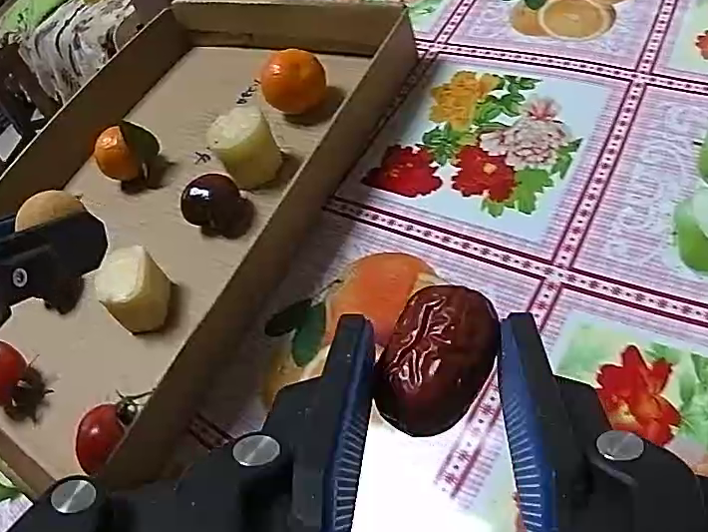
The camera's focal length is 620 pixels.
Would you say the red date is wider than 1 cm? Yes
How long do you think the red date is (centimetres)? A rough figure will do. Number only. 3
